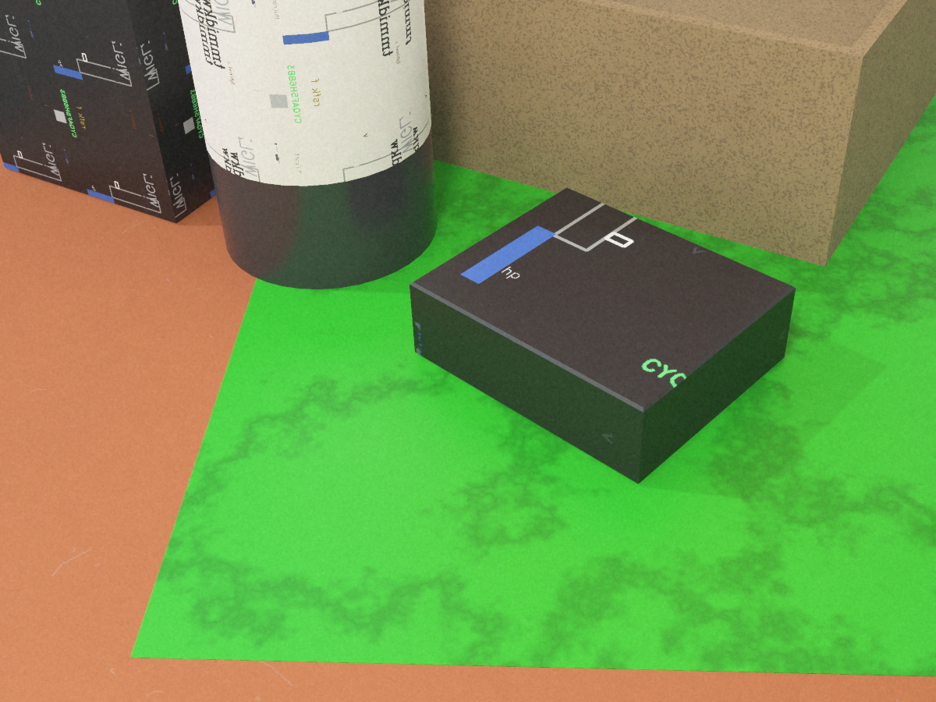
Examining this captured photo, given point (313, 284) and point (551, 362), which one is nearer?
point (551, 362)

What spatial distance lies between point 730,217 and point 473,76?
0.106 m

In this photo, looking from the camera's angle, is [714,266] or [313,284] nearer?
[714,266]

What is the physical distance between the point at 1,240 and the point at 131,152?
0.058 metres

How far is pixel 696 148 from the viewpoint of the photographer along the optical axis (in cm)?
40.1

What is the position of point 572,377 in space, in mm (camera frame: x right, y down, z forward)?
(28, 7, 321)

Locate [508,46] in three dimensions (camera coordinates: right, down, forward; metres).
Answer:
(0.014, -0.106, 0.417)

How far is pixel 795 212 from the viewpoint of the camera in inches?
15.52

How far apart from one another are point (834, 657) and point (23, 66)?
1.101ft

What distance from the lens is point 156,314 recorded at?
1.289 ft

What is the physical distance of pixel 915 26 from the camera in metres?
0.409

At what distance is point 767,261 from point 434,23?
0.145 m

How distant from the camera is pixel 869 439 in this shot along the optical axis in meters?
0.334

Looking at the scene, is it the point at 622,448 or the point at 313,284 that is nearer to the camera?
the point at 622,448

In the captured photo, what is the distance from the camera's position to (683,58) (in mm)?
384

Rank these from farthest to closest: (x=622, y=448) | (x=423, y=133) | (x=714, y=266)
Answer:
1. (x=423, y=133)
2. (x=714, y=266)
3. (x=622, y=448)

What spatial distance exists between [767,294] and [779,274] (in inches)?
2.27

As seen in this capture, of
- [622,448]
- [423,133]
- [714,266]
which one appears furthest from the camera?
[423,133]

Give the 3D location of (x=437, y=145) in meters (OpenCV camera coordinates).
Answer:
(-0.012, -0.079, 0.461)

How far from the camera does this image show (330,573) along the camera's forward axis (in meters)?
0.303

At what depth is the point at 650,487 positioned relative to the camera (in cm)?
32.3

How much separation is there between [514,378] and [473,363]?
0.016m

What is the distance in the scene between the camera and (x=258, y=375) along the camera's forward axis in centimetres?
36.6
